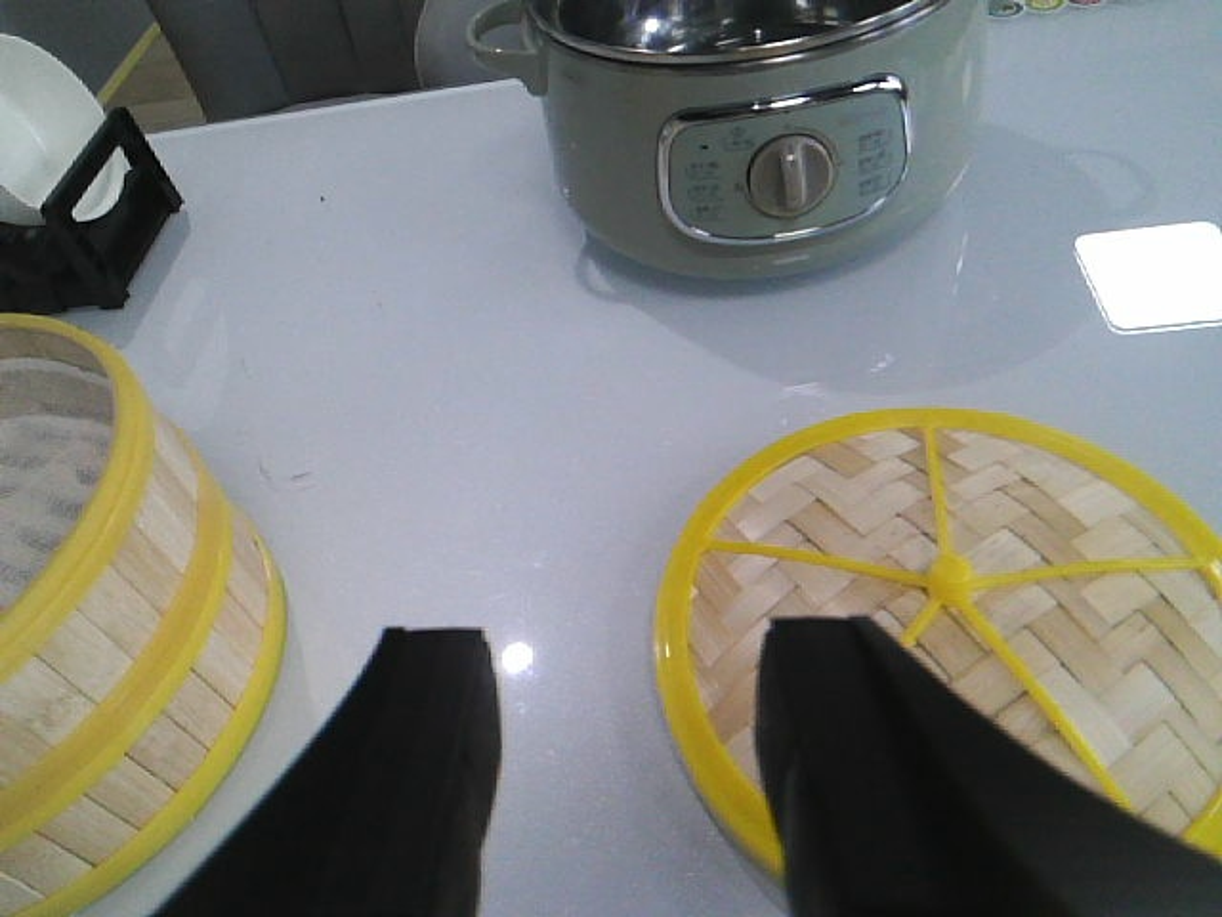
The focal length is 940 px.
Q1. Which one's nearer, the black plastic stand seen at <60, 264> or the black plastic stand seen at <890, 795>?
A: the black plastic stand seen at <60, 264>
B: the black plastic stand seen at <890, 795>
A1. B

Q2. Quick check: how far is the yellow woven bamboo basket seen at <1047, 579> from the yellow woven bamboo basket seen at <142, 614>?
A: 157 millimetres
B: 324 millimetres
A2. B

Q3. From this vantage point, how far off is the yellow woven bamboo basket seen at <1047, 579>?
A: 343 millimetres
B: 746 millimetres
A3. A

